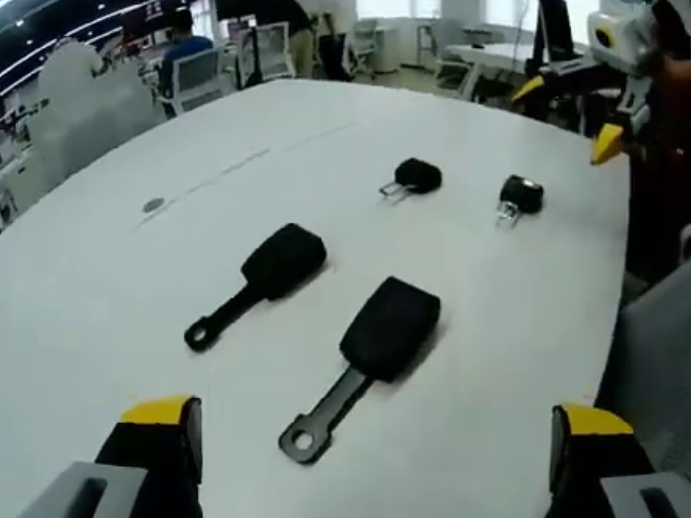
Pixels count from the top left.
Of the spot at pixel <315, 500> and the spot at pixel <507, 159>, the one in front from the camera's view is the spot at pixel <315, 500>.
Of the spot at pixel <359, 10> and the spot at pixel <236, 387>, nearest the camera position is the spot at pixel <236, 387>.
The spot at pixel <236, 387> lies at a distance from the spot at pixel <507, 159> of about 50.4 cm.
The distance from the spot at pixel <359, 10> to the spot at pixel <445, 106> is 460.8 cm.
